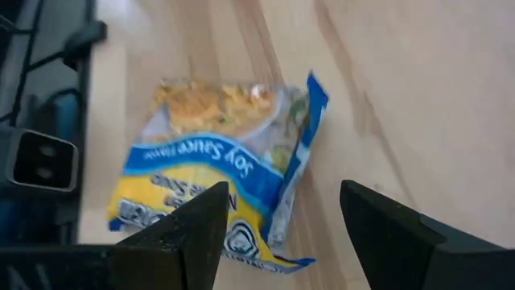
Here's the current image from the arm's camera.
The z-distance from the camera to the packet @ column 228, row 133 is 14.7 cm.
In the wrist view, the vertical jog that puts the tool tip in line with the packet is 1.1 cm up.
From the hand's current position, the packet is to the left.
